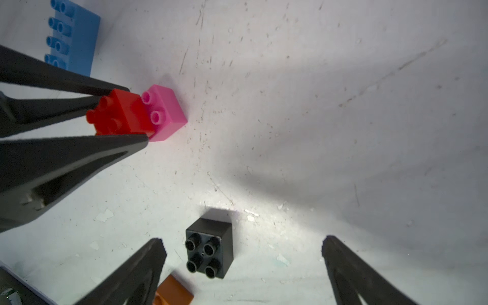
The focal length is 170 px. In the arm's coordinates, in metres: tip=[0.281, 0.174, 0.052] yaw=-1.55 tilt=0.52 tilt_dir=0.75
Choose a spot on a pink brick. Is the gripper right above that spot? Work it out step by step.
Pink brick: pixel (166, 113)
Spot straight below the gripper: (260, 215)
Offset right in the image ≈ -0.067 m
Offset up in the image ≈ 0.071 m
Image right, in the arm's axes = (cos(yaw), sin(yaw)) = (cos(-1.55), sin(-1.55)) = (0.021, -1.000)
Image up, in the arm's axes = (-sin(yaw), cos(yaw)) = (1.000, 0.021)
Move = offset right · image right + offset up · image up = -0.067 · (0.021, -1.000) + 0.071 · (1.000, 0.021) = (0.070, 0.068) m
Goal = tip + move = (0.281, 0.174) + (0.070, 0.068) = (0.351, 0.242) m
Length of the move = √(0.070² + 0.068²) = 0.098 m
Lined up (within 0.02 m)? 0.098 ≥ 0.02, so no
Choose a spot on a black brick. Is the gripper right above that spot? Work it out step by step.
Black brick: pixel (209, 250)
Spot straight below the gripper: (260, 215)
Offset right in the image ≈ -0.032 m
Offset up in the image ≈ -0.022 m
Image right, in the arm's axes = (cos(yaw), sin(yaw)) = (cos(-1.55), sin(-1.55)) = (0.021, -1.000)
Image up, in the arm's axes = (-sin(yaw), cos(yaw)) = (1.000, 0.021)
Move = offset right · image right + offset up · image up = -0.032 · (0.021, -1.000) + (-0.022) · (1.000, 0.021) = (-0.023, 0.032) m
Goal = tip + move = (0.281, 0.174) + (-0.023, 0.032) = (0.258, 0.206) m
Length of the move = √((-0.023)² + 0.032²) = 0.039 m
Lined up (within 0.02 m)? 0.039 ≥ 0.02, so no
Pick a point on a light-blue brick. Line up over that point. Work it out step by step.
Light-blue brick: pixel (76, 36)
Spot straight below the gripper: (260, 215)
Offset right in the image ≈ -0.172 m
Offset up in the image ≈ 0.142 m
Image right, in the arm's axes = (cos(yaw), sin(yaw)) = (cos(-1.55), sin(-1.55)) = (0.021, -1.000)
Image up, in the arm's axes = (-sin(yaw), cos(yaw)) = (1.000, 0.021)
Move = offset right · image right + offset up · image up = -0.172 · (0.021, -1.000) + 0.142 · (1.000, 0.021) = (0.138, 0.175) m
Goal = tip + move = (0.281, 0.174) + (0.138, 0.175) = (0.419, 0.349) m
Length of the move = √(0.138² + 0.175²) = 0.223 m
Already lined up (within 0.02 m)? 0.223 ≥ 0.02, so no
